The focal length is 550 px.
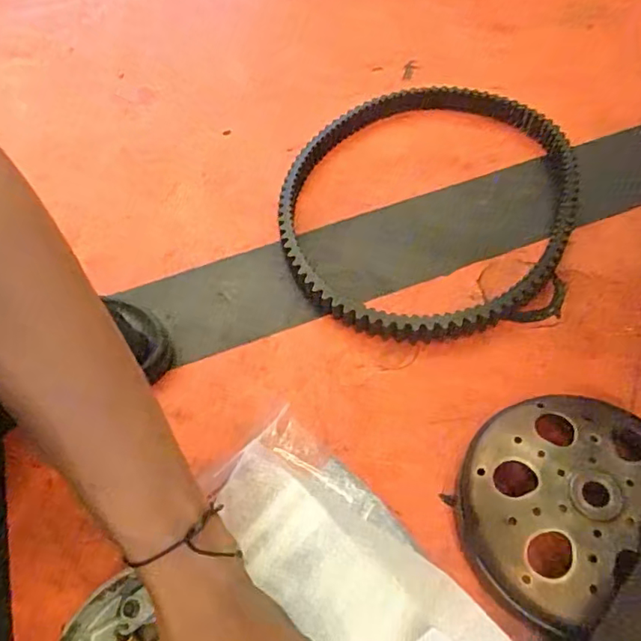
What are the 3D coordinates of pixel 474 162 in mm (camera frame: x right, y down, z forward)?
(167, -171, 593)

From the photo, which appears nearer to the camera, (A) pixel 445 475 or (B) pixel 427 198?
(A) pixel 445 475

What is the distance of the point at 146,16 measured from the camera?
824mm

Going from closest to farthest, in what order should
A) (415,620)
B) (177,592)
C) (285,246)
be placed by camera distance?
(177,592) → (415,620) → (285,246)

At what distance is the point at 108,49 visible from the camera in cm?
77.9

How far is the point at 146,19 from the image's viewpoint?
82.1cm

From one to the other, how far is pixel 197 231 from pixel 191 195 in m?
0.059

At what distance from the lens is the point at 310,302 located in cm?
50.0

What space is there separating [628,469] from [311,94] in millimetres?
1325

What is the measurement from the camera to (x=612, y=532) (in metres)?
0.333

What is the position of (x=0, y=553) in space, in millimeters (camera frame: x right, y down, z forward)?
(-230, 167, 393)

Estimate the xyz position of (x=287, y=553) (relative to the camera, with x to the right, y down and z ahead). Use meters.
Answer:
(-0.022, 0.156, 0.367)

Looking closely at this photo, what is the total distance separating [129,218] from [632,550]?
1.742ft

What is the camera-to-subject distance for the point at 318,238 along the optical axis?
0.544 meters

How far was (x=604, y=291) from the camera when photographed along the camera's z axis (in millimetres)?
492

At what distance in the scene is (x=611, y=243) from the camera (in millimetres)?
511

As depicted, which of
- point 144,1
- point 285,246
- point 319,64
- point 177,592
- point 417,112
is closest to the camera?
point 177,592

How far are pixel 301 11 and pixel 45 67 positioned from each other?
0.628m

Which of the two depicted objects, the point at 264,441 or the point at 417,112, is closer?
the point at 264,441

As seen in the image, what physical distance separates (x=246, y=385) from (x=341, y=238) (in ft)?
0.601

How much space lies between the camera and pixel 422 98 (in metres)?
0.652

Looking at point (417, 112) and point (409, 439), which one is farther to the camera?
point (417, 112)

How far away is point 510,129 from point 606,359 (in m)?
0.294
